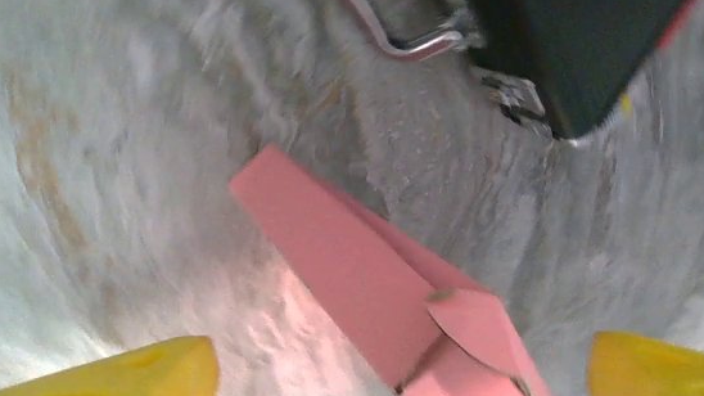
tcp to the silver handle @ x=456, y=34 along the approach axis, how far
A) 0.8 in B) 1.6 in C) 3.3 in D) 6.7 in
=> D
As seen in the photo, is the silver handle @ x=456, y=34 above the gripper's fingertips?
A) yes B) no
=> A
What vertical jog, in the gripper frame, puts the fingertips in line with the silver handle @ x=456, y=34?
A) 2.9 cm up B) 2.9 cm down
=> A
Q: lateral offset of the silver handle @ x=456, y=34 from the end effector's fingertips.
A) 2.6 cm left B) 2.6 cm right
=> B
